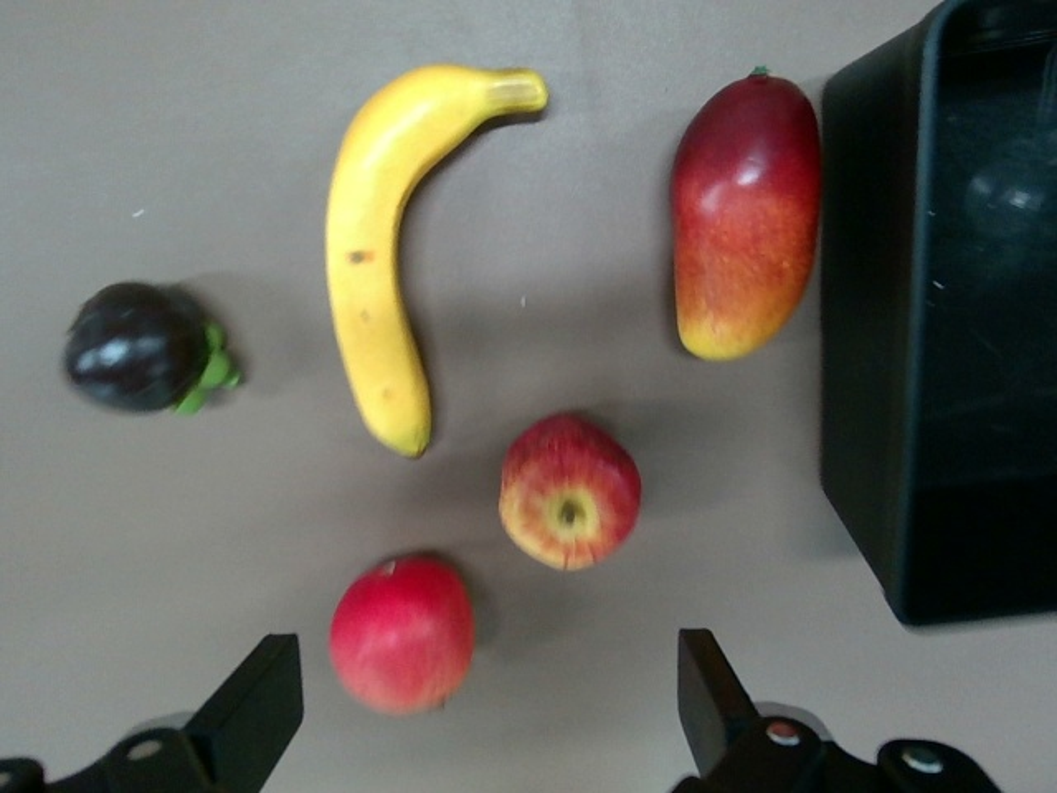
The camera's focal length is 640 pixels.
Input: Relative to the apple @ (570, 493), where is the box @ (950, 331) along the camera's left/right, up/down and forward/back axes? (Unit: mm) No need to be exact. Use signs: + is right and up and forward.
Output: (198, 78, 32)
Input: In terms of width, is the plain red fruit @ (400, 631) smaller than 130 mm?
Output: yes
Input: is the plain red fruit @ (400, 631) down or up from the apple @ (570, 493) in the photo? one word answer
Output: down
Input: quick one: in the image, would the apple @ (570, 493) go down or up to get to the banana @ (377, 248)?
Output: up
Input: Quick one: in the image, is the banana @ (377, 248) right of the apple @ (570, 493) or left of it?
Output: left
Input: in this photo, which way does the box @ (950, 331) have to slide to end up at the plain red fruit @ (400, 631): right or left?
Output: left
